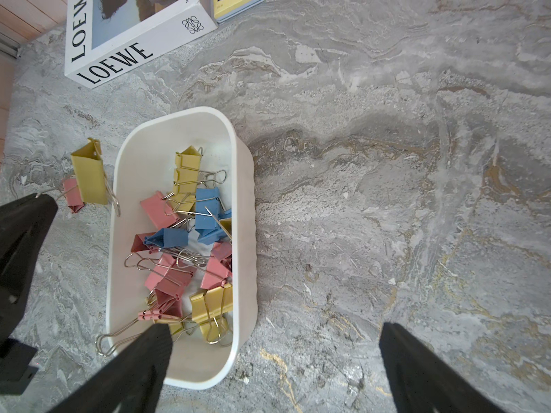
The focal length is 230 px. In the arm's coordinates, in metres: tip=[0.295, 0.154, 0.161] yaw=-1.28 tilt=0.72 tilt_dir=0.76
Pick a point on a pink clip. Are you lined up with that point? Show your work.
Pink clip: pixel (156, 207)
Where the gripper would land if lowered straight down: (333, 281)
Offset right in the picture ≈ -0.207 m
Offset up in the picture ≈ 0.076 m
Picture right, in the arm's axes = (cos(yaw), sin(yaw)) = (cos(-1.28), sin(-1.28)) = (0.287, -0.958)
Picture up, in the arm's axes = (-sin(yaw), cos(yaw)) = (0.958, 0.287)
Move = offset right × picture right + offset up × picture up = -0.207 × (0.287, -0.958) + 0.076 × (0.958, 0.287) = (0.013, 0.220) m
New position = tip + move = (0.295, 0.154) + (0.013, 0.220) = (0.308, 0.374) m
Distance to move = √(0.013² + 0.220²) = 0.220 m
Lined up (within 0.02 m)? 0.220 ≥ 0.02, so no
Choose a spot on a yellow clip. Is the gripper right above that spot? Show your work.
Yellow clip: pixel (87, 161)
Where the gripper would land if lowered straight down: (333, 281)
Offset right in the picture ≈ -0.169 m
Offset up in the picture ≈ 0.094 m
Picture right, in the arm's axes = (cos(yaw), sin(yaw)) = (cos(-1.28), sin(-1.28)) = (0.287, -0.958)
Picture up, in the arm's axes = (-sin(yaw), cos(yaw)) = (0.958, 0.287)
Move = offset right × picture right + offset up × picture up = -0.169 × (0.287, -0.958) + 0.094 × (0.958, 0.287) = (0.042, 0.189) m
New position = tip + move = (0.295, 0.154) + (0.042, 0.189) = (0.337, 0.343) m
Distance to move = √(0.042² + 0.189²) = 0.194 m
Lined up (within 0.02 m)? 0.194 ≥ 0.02, so no
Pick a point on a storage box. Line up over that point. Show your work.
Storage box: pixel (119, 33)
Where the gripper would land if lowered straight down: (333, 281)
Offset right in the picture ≈ -0.294 m
Offset up in the picture ≈ 0.322 m
Picture right, in the arm's axes = (cos(yaw), sin(yaw)) = (cos(-1.28), sin(-1.28)) = (0.287, -0.958)
Picture up, in the arm's axes = (-sin(yaw), cos(yaw)) = (0.958, 0.287)
Move = offset right × picture right + offset up × picture up = -0.294 × (0.287, -0.958) + 0.322 × (0.958, 0.287) = (0.224, 0.374) m
New position = tip + move = (0.295, 0.154) + (0.224, 0.374) = (0.519, 0.528) m
Distance to move = √(0.224² + 0.374²) = 0.436 m
Lined up already (within 0.02 m)? 0.436 ≥ 0.02, so no
